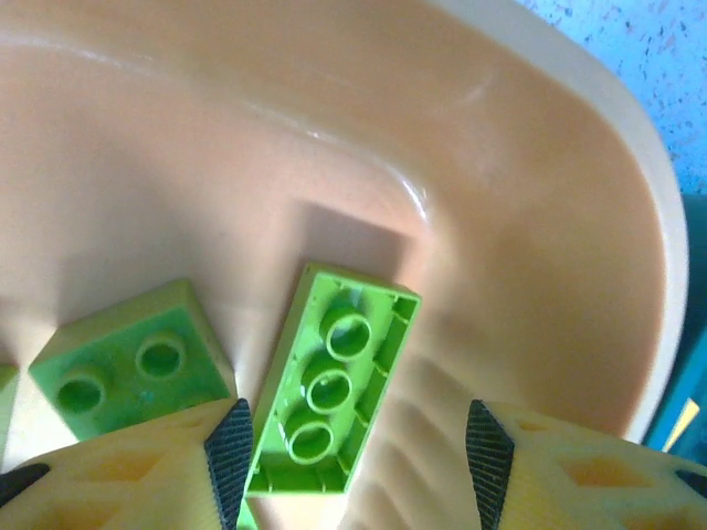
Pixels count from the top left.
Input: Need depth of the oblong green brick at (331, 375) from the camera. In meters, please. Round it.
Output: 0.12 meters
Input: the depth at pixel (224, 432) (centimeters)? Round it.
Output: 8 centimeters
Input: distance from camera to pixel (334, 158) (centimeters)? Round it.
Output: 11 centimeters
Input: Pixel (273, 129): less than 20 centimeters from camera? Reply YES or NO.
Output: YES
